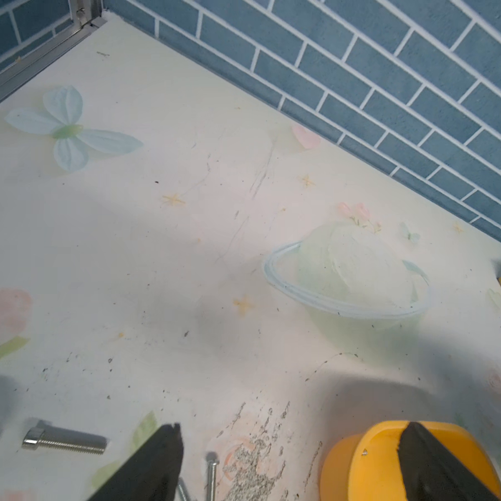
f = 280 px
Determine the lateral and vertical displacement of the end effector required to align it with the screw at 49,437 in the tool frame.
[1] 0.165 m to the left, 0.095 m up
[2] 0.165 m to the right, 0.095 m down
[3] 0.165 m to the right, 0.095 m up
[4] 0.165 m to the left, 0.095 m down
[4] 0.165 m to the left, 0.095 m down
